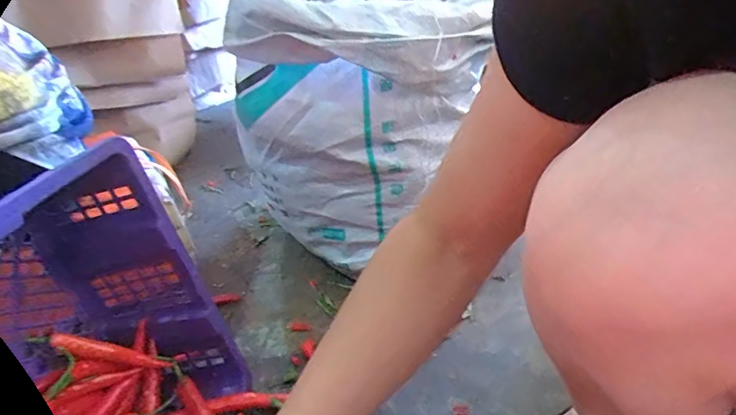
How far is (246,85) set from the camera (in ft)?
2.244

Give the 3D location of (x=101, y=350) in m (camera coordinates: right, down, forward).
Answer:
(-0.277, 0.148, 0.528)

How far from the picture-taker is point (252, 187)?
1.163m

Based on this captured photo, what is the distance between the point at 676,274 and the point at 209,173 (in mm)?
1126

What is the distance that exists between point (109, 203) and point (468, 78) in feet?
1.494

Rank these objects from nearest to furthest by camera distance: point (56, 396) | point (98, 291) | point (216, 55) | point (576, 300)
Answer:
point (576, 300) < point (56, 396) < point (98, 291) < point (216, 55)

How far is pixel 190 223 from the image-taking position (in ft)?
3.224

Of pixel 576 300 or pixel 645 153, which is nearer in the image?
pixel 645 153

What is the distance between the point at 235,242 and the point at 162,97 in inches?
18.42

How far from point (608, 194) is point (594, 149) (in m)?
0.023

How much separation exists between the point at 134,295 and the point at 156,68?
2.360ft

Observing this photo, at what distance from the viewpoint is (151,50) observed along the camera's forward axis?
108.5cm

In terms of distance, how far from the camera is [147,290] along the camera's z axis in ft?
1.852

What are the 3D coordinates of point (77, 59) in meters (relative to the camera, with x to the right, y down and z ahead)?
(-0.547, -0.278, 0.962)

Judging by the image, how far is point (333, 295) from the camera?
2.629 feet

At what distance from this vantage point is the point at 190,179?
1154 millimetres

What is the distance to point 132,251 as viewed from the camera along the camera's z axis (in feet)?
1.790

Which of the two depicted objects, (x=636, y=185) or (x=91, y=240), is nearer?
(x=636, y=185)

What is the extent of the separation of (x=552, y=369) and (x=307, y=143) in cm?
43.8

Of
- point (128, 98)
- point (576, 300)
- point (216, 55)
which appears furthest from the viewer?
point (216, 55)

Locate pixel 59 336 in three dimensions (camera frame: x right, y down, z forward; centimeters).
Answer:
(-30.5, 12.8, 50.4)

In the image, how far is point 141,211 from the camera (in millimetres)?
522

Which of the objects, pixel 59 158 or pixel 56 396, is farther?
pixel 59 158
